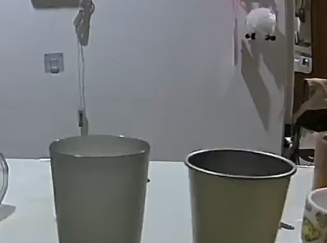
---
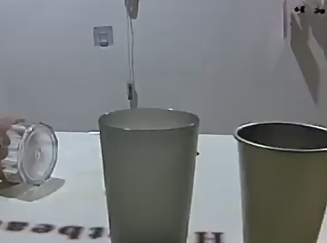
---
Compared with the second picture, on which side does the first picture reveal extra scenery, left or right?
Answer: right
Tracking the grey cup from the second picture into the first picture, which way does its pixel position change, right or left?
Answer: left
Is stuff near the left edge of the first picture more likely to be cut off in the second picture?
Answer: no
